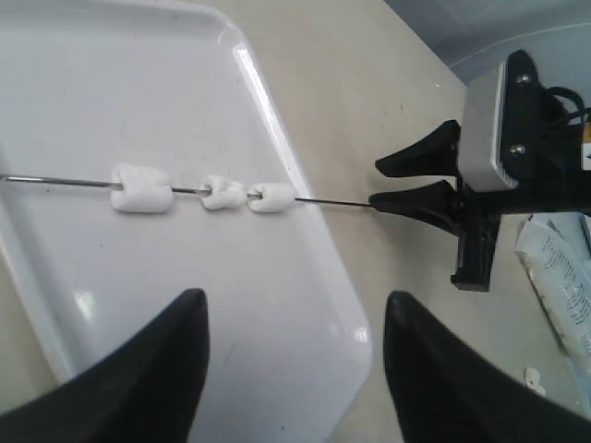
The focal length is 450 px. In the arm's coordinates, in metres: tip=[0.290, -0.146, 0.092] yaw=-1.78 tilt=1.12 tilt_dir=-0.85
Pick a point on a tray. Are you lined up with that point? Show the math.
Tray: pixel (305, 278)
Spot straight below the gripper: (91, 354)
Error right in the image ≈ 0.130 m
Error up in the image ≈ 0.058 m
Image right, in the arm's axes = (cos(yaw), sin(yaw)) = (cos(-1.78), sin(-1.78)) = (-0.208, -0.978)
Image up, in the arm's axes = (-sin(yaw), cos(yaw)) = (0.978, -0.208)
Move = error right × image right + error up × image up = 0.130 × (-0.208, -0.978) + 0.058 × (0.978, -0.208) = (0.030, -0.139) m
Goal = tip + move = (0.290, -0.146) + (0.030, -0.139) = (0.320, -0.285) m
Length of the move = √(0.030² + (-0.139)²) = 0.142 m
Lined up (within 0.02 m)? 0.142 ≥ 0.02, so no
